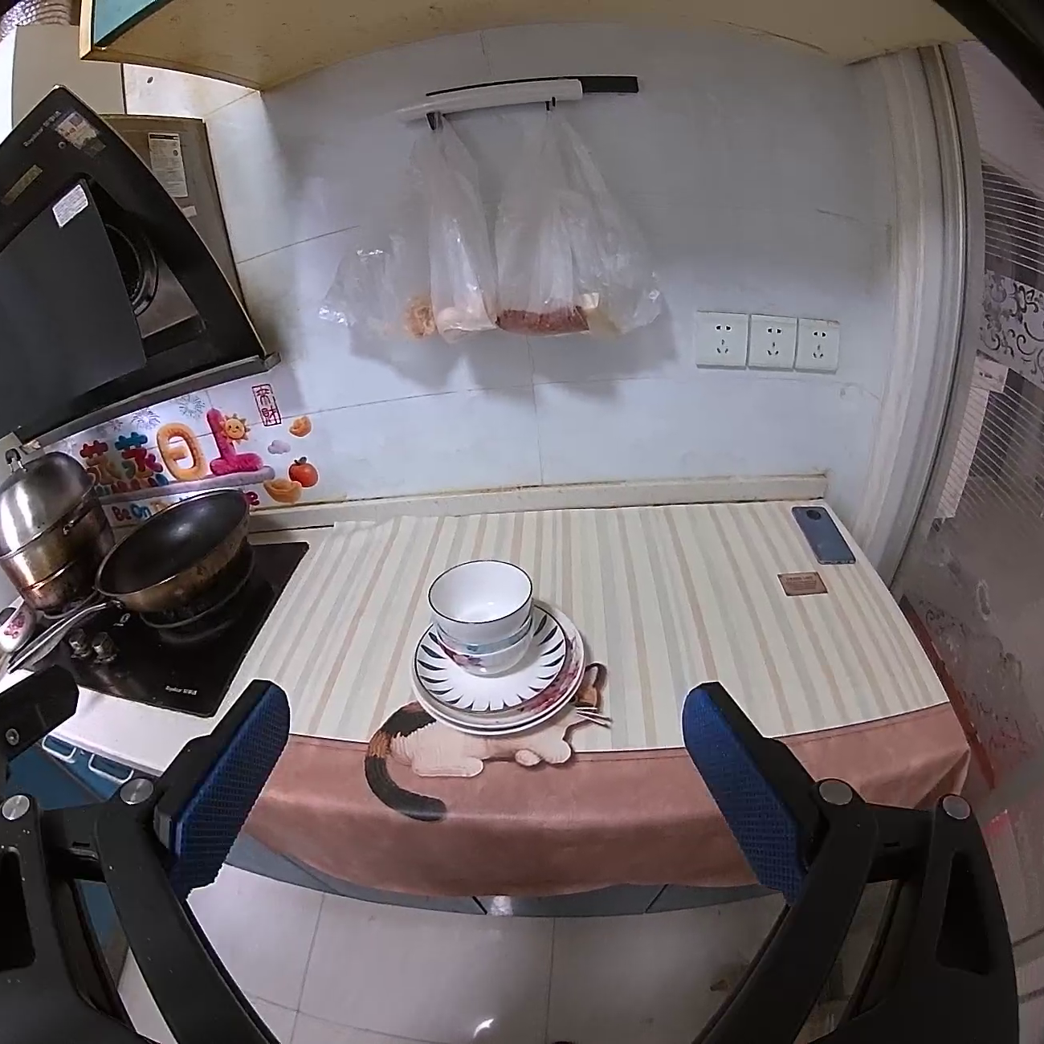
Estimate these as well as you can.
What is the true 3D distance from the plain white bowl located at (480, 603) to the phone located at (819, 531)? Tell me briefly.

approx 63.7 cm

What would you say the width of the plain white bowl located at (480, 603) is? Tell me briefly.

My estimate is 12.1 cm.

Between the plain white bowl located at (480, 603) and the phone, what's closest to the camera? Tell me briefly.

The plain white bowl is closer.

